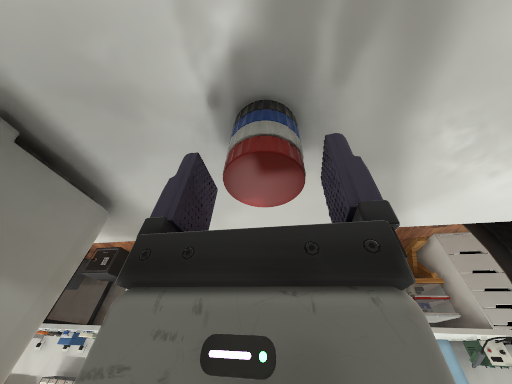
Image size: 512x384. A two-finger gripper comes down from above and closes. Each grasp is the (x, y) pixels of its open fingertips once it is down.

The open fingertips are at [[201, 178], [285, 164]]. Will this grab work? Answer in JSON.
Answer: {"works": false, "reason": "finger_hits_object"}

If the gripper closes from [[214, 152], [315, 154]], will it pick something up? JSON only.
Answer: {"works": true}

